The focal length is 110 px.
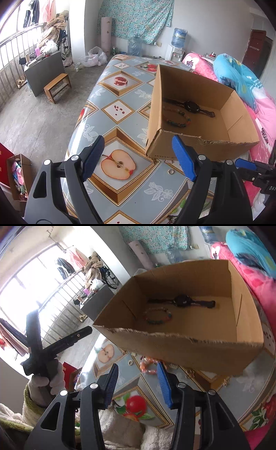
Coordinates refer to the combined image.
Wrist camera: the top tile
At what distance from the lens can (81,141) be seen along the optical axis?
0.210m

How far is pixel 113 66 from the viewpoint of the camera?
0.469 m

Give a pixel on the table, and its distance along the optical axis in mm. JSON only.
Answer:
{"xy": [121, 96], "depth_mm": 328}

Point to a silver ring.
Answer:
(171, 171)

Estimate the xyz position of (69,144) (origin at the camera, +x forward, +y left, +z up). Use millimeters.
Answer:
(213, 172, -86)

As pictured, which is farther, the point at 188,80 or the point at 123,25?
the point at 123,25

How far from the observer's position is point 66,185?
13.6cm

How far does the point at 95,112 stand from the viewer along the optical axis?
0.271 m

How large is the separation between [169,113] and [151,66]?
329 mm

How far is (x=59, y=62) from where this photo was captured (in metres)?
0.965

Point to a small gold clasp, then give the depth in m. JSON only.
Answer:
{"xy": [168, 161], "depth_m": 0.208}

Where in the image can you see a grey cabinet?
(45, 72)

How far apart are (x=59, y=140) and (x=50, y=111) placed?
371 millimetres

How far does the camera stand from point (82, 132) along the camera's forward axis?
0.227m

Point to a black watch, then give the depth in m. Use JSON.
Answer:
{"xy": [191, 107], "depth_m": 0.313}

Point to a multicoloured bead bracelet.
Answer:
(177,119)

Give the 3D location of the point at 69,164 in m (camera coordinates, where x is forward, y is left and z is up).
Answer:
(0.058, 0.051, -0.040)

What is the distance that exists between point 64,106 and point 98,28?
63.03 inches

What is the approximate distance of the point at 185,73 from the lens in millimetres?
282

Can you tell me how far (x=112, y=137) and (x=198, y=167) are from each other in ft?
0.658

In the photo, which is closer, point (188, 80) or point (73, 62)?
point (188, 80)

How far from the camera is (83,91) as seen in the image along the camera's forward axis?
3.405 feet

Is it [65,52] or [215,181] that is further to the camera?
[65,52]
